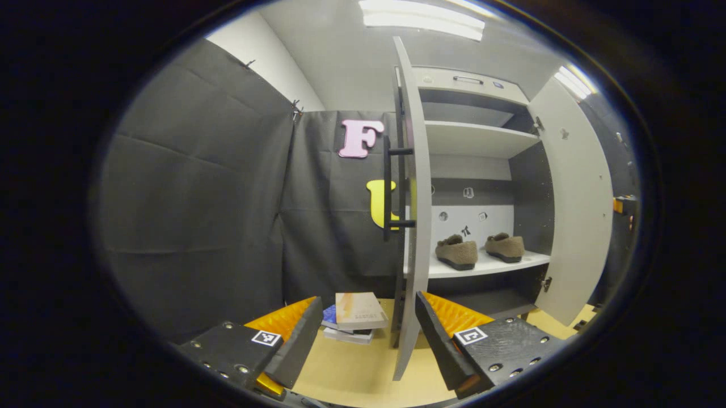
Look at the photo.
Question: distance between the open shoe cabinet located at (477, 139) and point (363, 186) (millimeters)? Format: JSON
Answer: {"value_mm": 667}

Question: Tell me the distance from the viewpoint to the open shoe cabinet located at (477, 139). Give it in millimeters. Format: JSON
Answer: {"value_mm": 501}

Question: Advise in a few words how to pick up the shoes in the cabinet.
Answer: Grip gently, one at a time

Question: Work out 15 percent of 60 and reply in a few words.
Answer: It is 9

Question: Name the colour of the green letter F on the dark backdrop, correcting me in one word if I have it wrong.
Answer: Pink

Question: What margin of depth does point (380, 122) have over point (468, 216) (millimeters)? Format: JSON
Answer: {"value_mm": 481}

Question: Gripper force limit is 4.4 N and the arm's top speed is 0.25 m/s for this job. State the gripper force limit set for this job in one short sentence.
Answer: The gripper force limit is 4.4 N.

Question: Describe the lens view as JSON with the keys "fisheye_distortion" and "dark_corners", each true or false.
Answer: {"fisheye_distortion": true, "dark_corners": true}

